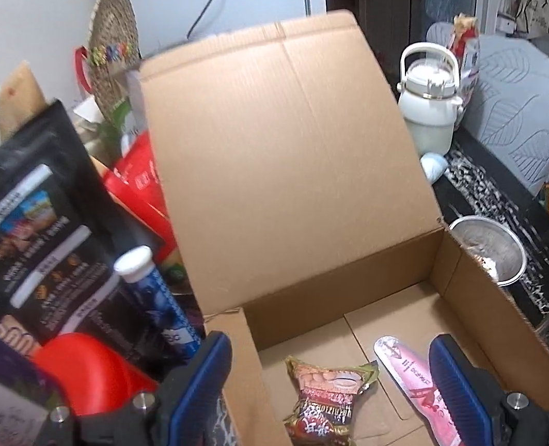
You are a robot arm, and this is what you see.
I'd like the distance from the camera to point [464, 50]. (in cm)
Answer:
41 centimeters.
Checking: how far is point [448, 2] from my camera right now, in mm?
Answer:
1361 millimeters.
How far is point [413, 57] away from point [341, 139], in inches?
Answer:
12 inches.
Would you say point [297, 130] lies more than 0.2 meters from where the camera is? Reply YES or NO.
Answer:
YES.
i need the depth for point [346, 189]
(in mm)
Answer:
263 millimeters.
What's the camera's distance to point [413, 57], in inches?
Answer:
17 inches.
